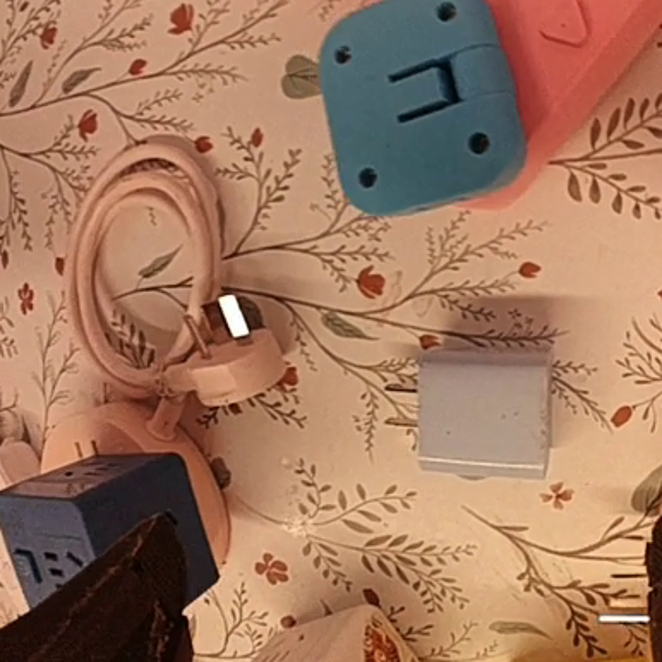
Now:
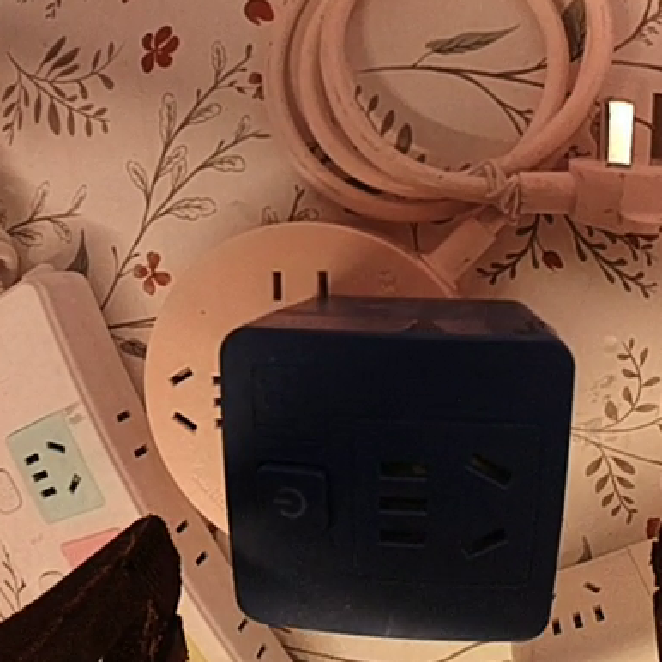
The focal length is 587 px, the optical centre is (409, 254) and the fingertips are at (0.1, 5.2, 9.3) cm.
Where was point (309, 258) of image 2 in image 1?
[87, 433]
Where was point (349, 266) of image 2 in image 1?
[103, 437]
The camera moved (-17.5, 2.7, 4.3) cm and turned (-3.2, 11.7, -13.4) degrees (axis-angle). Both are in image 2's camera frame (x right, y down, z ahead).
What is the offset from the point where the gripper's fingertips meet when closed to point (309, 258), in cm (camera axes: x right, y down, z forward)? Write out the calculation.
Same point in image 1: (87, 433)
Lens distortion: too large to triangulate
Estimated depth ≈ 15.3 cm
Right of the camera = (x - centre x) · depth / focal length = (309 - 409) · 15.3 / 587 = -2.6 cm
Down from the camera = (y - centre y) · depth / focal length = (258 - 254) · 15.3 / 587 = 0.1 cm
Offset = (right, down, depth) - fingertips = (-2.6, 0.1, 15.3) - (0.1, 5.2, 9.3) = (-2.7, -5.1, 6.0) cm
Between the fingers? no
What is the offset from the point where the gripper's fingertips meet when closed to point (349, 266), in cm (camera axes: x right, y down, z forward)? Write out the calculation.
Same point in image 1: (103, 437)
Lens distortion: too large to triangulate
Estimated depth ≈ 15.1 cm
Right of the camera = (x - centre x) · depth / focal length = (349 - 409) · 15.1 / 587 = -1.5 cm
Down from the camera = (y - centre y) · depth / focal length = (266 - 254) · 15.1 / 587 = 0.3 cm
Offset = (right, down, depth) - fingertips = (-1.5, 0.3, 15.1) - (0.1, 5.2, 9.3) = (-1.6, -4.9, 5.8) cm
Between the fingers? no
